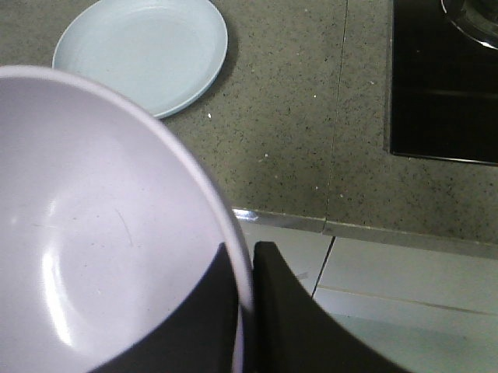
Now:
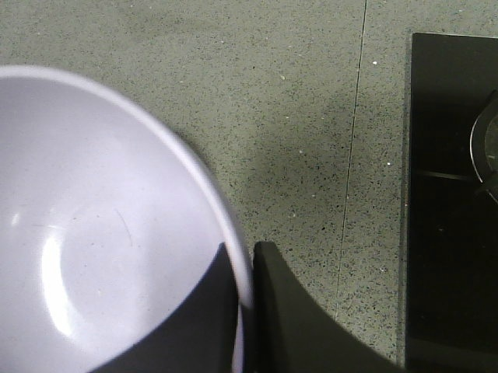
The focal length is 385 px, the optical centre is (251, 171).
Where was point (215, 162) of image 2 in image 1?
[235, 22]
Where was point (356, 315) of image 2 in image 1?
[352, 110]
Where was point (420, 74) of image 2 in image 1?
out of view
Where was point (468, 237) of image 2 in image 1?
[439, 54]
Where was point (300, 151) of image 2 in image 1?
[305, 10]
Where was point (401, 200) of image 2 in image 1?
[387, 36]
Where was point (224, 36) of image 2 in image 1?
out of view
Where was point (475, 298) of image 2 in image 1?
[444, 90]
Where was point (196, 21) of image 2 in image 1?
out of view
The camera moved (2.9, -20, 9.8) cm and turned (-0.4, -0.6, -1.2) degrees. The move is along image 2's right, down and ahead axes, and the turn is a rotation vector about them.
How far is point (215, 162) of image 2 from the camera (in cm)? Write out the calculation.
In image 1: (235, 22)
Lens distortion: small
Corrected for the turn = (235, 22) rotated by (0.4, 0.6, 1.2) degrees = (242, 19)
Disparity in y = 19 - 162 = -143 px
Pixels from centre = 19 - 171 = -152 px
Depth = (focal length * move down - pixels from centre * move ahead) / disparity = (385 * (-20) - (-152) * 9.8) / (-143) = (-7700 - (-1489.6)) / (-143) = -6210.4 / (-143) = 43.4 cm
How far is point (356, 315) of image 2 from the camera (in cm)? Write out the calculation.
In image 1: (352, 110)
Lens distortion: small
Corrected for the turn = (352, 110) rotated by (0.4, 0.6, 1.2) degrees = (358, 109)
Disparity in y = 109 - 315 = -206 px
Pixels from centre = 109 - 171 = -62 px
Depth = (focal length * move down - pixels from centre * move ahead) / disparity = (385 * (-20) - (-62) * 9.8) / (-206) = (-7700 - (-607.6)) / (-206) = -7092.4 / (-206) = 34.4 cm
